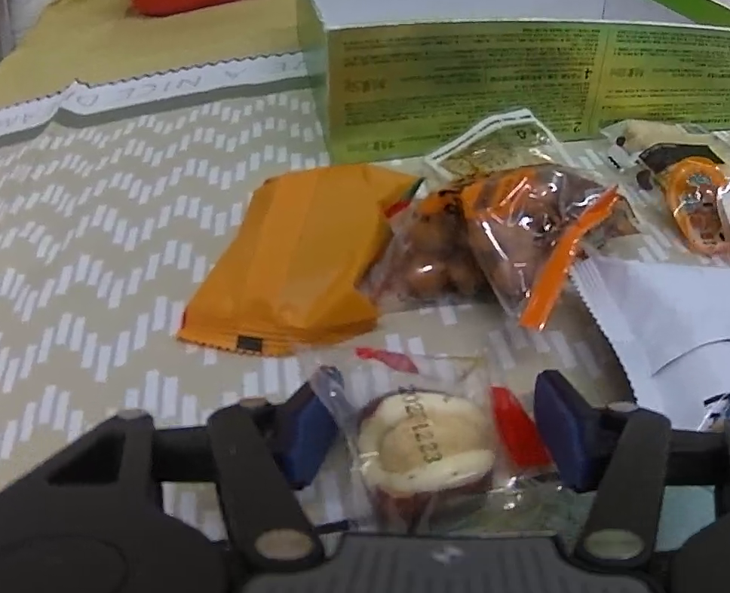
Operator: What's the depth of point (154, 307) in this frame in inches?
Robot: 8.1 inches
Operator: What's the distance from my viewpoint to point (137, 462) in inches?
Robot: 3.2 inches
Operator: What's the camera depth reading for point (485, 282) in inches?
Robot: 7.9 inches
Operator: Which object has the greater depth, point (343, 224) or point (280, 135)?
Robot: point (280, 135)
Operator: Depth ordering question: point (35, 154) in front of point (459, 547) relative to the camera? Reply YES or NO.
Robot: NO
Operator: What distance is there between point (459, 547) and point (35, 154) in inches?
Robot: 13.5 inches
